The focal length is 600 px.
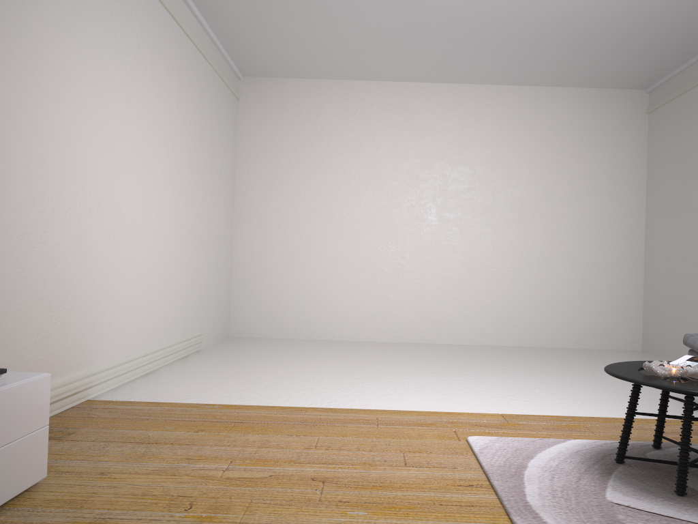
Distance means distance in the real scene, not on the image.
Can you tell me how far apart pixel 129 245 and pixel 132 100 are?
3.38 feet

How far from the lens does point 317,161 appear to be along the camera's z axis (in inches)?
293

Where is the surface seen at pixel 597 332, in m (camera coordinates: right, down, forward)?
(2.76, 0.86, 7.42)

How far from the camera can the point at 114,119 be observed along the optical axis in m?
4.00

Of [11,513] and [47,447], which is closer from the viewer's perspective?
[11,513]

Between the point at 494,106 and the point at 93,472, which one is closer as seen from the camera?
the point at 93,472

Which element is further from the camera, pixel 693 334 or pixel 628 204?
pixel 628 204

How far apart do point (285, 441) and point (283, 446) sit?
92 mm

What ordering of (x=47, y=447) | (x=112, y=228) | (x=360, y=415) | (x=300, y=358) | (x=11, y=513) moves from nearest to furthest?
(x=11, y=513)
(x=47, y=447)
(x=360, y=415)
(x=112, y=228)
(x=300, y=358)

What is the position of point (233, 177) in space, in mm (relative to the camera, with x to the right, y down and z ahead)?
(-1701, -1041, 7351)

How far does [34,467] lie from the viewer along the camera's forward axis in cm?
223

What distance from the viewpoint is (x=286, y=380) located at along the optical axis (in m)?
4.67

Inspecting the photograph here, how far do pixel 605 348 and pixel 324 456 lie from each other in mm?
5576

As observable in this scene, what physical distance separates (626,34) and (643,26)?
21 centimetres

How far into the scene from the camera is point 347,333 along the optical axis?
7.42 m

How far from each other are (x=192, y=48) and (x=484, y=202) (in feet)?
12.4

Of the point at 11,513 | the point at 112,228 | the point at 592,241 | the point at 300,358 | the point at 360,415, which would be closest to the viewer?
the point at 11,513

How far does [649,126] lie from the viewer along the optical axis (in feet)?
24.3

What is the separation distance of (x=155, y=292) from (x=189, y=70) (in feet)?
6.92

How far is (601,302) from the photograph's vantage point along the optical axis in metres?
7.42

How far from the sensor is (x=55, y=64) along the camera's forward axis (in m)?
3.25

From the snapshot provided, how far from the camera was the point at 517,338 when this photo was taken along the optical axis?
7.42 m

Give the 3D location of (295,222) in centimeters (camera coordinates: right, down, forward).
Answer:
(-96, -50, 745)
